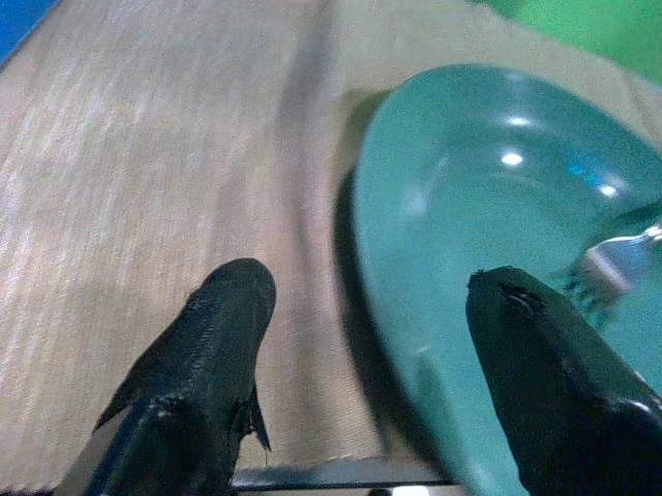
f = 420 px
[INFO] farther target (the spot at pixel [443, 142], the spot at pixel [471, 310]): spot at pixel [443, 142]
[INFO] the spot at pixel [471, 310] → the spot at pixel [549, 222] length (m): 0.124
[INFO] the spot at pixel [61, 389] observed depth (m): 0.099
[INFO] the spot at pixel [549, 222] range from camera (m): 0.197
[INFO] farther one between the spot at pixel [569, 199] and the spot at pixel [608, 86]: spot at pixel [608, 86]
